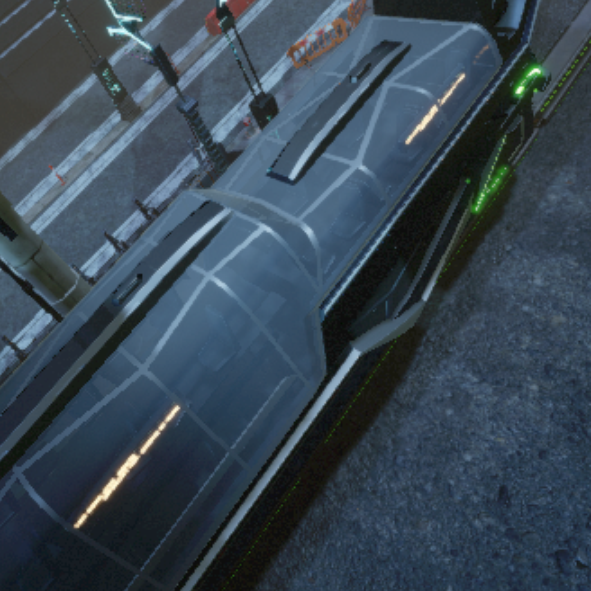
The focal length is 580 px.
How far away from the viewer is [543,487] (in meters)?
11.2

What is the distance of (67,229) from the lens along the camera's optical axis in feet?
55.7

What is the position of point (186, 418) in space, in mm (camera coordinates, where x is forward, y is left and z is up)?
(8495, 1607, -1700)

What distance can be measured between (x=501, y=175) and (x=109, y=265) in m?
10.0

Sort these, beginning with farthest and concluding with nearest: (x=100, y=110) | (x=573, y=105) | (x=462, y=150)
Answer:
1. (x=100, y=110)
2. (x=573, y=105)
3. (x=462, y=150)

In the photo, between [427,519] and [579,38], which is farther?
[579,38]

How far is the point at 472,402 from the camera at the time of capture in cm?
1218

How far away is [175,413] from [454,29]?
8.01m

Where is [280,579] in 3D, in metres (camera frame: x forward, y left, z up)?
(11.47, 0.41, -4.93)

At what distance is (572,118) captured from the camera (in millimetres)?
15100

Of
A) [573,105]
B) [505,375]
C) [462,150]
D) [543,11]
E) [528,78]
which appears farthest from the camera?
[543,11]

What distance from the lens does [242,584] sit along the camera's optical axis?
11.6m

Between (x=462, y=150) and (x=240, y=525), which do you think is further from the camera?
(x=462, y=150)

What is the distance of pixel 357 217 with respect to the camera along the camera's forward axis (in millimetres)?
9787

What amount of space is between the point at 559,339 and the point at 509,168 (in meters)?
4.42

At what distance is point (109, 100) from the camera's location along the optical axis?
2061 cm

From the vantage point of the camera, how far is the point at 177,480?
10071 millimetres

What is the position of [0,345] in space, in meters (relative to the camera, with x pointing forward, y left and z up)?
(15.13, 8.08, -1.36)

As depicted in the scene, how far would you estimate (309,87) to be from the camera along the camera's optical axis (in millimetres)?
17184

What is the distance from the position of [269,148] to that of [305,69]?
15.4 ft

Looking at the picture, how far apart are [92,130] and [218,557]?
51.4 feet

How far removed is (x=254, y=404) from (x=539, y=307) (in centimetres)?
625

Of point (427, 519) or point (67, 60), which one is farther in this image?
point (67, 60)
